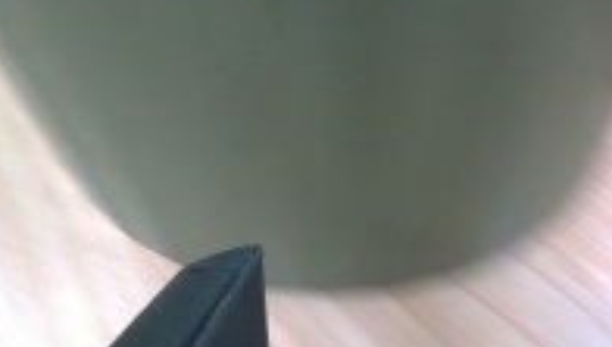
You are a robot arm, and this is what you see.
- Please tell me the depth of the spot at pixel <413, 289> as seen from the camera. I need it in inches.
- 6.2 inches
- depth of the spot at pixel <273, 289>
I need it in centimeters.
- 16.1 centimeters
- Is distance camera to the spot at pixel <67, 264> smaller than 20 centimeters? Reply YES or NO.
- YES
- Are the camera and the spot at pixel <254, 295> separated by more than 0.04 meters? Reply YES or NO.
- YES
